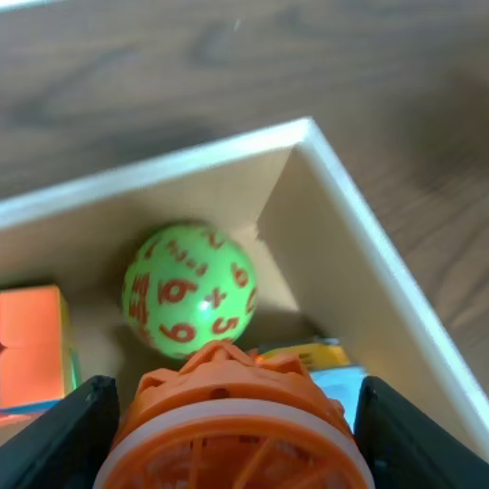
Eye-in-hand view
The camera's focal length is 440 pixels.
Which way would a fan aimed from the green ball seen at <190, 290> at the multicoloured cube seen at <3, 361> push the air, left or right as seen by the camera?

left

Horizontally in the camera view, the space between the multicoloured cube seen at <3, 361> and the orange ribbed round toy seen at <232, 425> lies on which side of the orange ribbed round toy seen at <232, 425>, left or right?

left

Is the claim 'the orange ribbed round toy seen at <232, 425> is nearer the camera than the multicoloured cube seen at <3, 361>' false?

no

